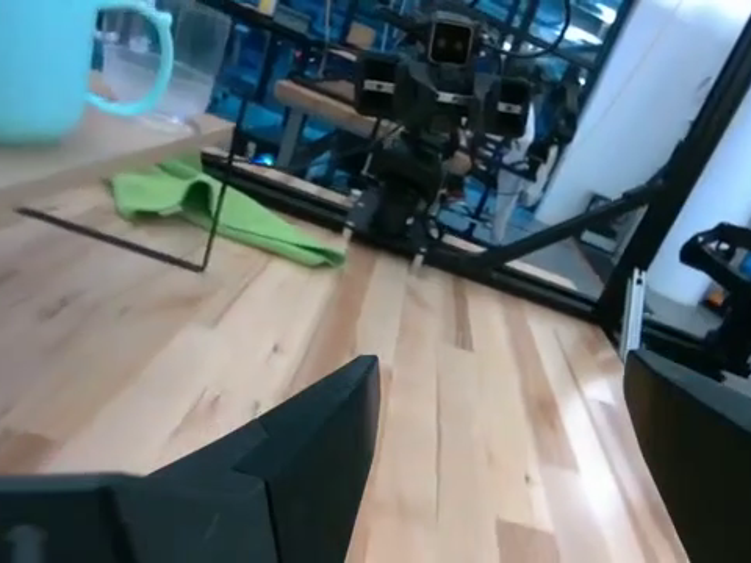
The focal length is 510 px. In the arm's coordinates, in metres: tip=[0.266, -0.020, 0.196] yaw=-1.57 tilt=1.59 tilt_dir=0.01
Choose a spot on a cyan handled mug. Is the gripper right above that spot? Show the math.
Cyan handled mug: pixel (19, 41)
Spot straight below the gripper: below the image
Gap right in the image ~ -0.211 m
Gap up in the image ~ 0.135 m
Image right, in the arm's axes = (cos(yaw), sin(yaw)) = (cos(-1.57), sin(-1.57)) = (0.001, -1.000)
Image up, in the arm's axes = (-sin(yaw), cos(yaw)) = (1.000, 0.001)
Move = gap right * image right + gap up * image up = -0.211 * (0.001, -1.000) + 0.135 * (1.000, 0.001) = (0.135, 0.211) m
New position = tip + move = (0.266, -0.020) + (0.135, 0.211) = (0.401, 0.191) m
Distance to move = sqrt(0.135**2 + 0.211**2) = 0.250 m
Lined up (within 0.02 m)? 0.250 >= 0.02, so no
